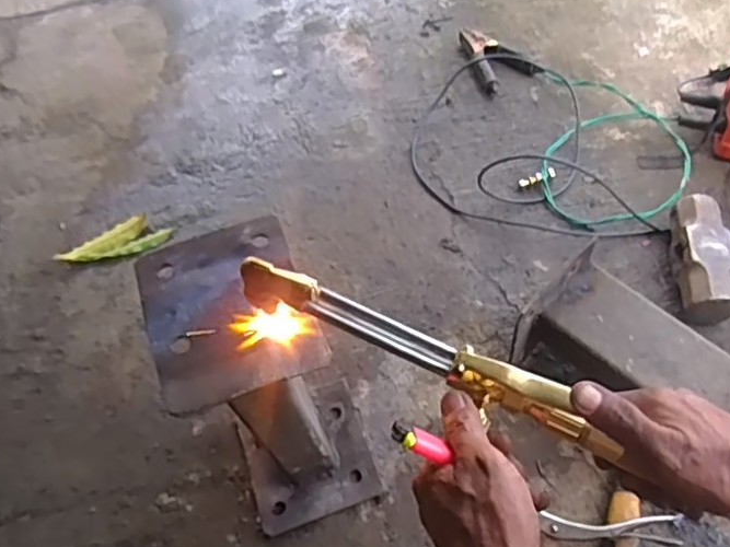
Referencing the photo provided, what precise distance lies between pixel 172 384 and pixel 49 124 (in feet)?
2.172

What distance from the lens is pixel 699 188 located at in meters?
0.886

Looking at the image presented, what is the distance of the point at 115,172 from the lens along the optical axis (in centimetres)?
100.2

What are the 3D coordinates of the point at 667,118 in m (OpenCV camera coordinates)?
(0.434, -0.220, 0.933)

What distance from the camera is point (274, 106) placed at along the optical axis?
3.445ft

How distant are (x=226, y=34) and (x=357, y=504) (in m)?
0.782

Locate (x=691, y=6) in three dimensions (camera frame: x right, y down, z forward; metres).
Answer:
(0.545, -0.442, 1.088)

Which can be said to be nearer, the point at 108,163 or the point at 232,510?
the point at 232,510

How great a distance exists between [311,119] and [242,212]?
0.188 m

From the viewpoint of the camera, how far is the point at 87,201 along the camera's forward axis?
978mm

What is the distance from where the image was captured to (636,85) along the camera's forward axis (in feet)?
3.286

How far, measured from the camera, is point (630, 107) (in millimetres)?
967

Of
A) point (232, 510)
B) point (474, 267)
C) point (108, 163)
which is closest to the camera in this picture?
point (232, 510)

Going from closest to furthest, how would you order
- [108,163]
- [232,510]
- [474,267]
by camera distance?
[232,510], [474,267], [108,163]

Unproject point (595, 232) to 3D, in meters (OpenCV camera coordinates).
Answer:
(0.304, -0.052, 0.856)

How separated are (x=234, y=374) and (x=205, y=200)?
0.458m

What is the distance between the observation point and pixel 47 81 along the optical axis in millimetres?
1114

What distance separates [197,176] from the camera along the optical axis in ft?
3.232

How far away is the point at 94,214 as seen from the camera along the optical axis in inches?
37.99

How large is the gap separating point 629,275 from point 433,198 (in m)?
0.279

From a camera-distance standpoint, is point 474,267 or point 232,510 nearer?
point 232,510

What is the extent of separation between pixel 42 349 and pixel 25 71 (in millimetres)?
486
